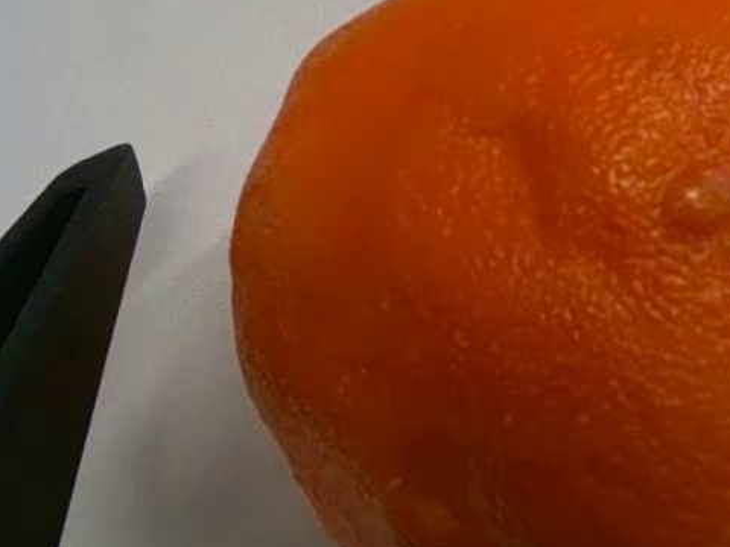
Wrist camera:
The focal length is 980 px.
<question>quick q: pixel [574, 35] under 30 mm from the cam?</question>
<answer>No</answer>
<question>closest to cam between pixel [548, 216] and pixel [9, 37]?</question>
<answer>pixel [548, 216]</answer>
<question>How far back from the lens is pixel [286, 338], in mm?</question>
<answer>87</answer>
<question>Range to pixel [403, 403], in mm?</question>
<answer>79</answer>
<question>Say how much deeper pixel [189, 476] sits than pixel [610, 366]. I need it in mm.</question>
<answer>72</answer>
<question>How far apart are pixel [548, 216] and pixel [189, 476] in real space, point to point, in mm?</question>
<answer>87</answer>
